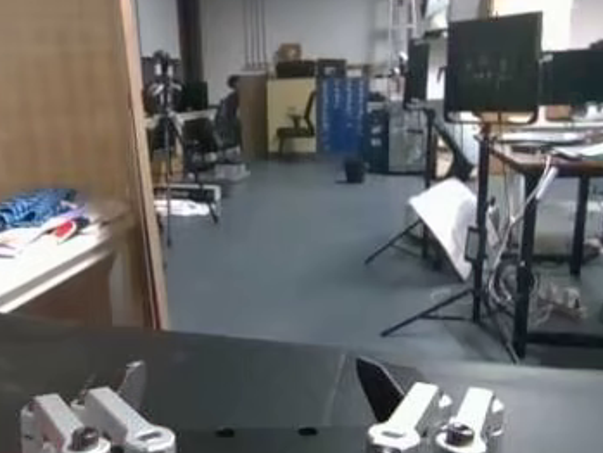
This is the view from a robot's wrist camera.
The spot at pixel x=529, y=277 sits 2.15 m from the camera.
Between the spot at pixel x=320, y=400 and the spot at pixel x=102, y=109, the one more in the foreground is the spot at pixel x=320, y=400.
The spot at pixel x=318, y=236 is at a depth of 3.98 m.
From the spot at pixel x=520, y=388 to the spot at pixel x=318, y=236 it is 3.45 m.
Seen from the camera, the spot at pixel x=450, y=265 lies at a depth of 3.32 m.
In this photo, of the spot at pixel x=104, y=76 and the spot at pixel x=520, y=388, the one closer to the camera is the spot at pixel x=520, y=388.
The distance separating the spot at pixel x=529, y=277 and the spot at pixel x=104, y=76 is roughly 1.61 m.
